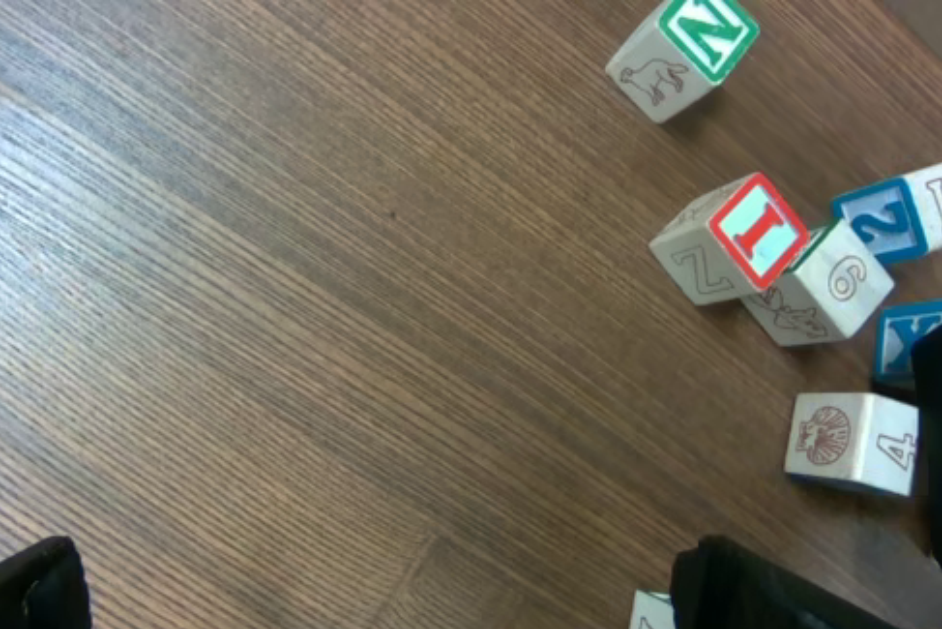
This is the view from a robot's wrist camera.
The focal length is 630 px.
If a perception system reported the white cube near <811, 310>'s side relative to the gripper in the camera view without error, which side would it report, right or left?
right
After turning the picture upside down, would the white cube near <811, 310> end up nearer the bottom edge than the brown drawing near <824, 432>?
yes
